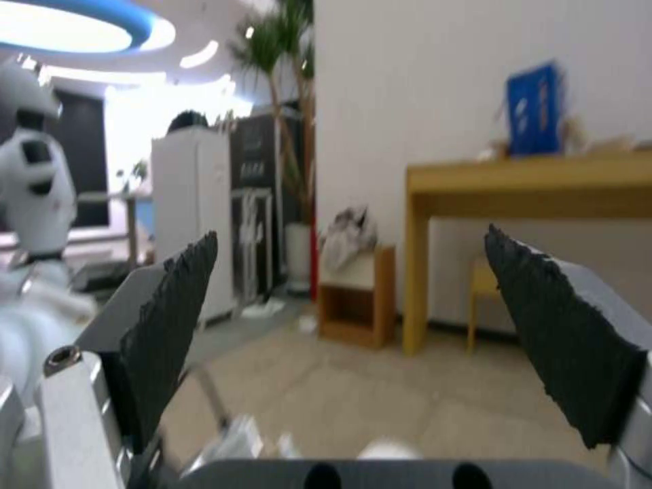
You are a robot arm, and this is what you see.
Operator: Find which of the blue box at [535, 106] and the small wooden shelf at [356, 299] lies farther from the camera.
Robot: The small wooden shelf.
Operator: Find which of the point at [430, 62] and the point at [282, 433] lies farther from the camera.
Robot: The point at [430, 62].
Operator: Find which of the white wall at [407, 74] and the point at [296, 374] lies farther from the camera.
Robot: The white wall at [407, 74].
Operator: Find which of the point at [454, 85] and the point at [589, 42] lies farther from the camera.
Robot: The point at [454, 85].
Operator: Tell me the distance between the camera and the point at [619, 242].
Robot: 1.66 m.
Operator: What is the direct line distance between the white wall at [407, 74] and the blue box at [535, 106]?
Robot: 0.85 m.
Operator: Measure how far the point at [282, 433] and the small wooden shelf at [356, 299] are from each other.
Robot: 0.96 m.
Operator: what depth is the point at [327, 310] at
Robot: 2.01 m.
